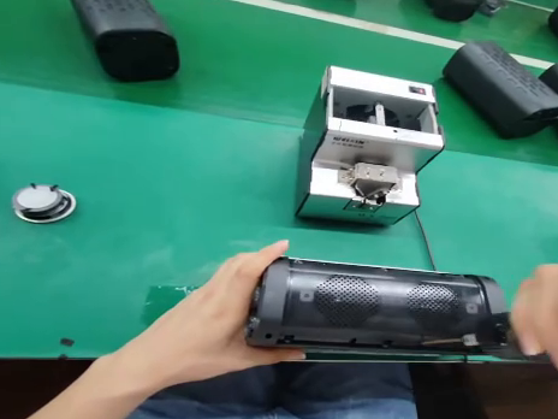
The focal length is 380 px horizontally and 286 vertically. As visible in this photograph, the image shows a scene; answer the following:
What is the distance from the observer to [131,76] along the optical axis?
542 mm

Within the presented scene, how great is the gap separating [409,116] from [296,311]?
31.3 cm

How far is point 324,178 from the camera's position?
0.40 m

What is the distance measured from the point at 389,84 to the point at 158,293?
0.38 meters

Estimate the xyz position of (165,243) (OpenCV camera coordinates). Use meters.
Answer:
(-0.117, 0.048, 0.421)

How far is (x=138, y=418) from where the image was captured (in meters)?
0.43

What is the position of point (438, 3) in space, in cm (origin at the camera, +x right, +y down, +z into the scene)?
(37.5, -64.2, 83.5)

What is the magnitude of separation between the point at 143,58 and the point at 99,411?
1.663 ft

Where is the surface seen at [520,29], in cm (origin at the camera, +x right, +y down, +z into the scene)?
(67.9, -67.1, 96.7)

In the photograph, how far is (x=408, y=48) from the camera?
877 mm

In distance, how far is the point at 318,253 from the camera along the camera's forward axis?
43.3 centimetres

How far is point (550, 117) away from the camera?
0.58 meters

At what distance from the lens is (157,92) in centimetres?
55.9

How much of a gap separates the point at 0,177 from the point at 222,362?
351 millimetres

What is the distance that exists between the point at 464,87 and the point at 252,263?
0.61m

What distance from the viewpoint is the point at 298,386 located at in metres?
0.51

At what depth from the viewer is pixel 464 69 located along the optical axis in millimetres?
642
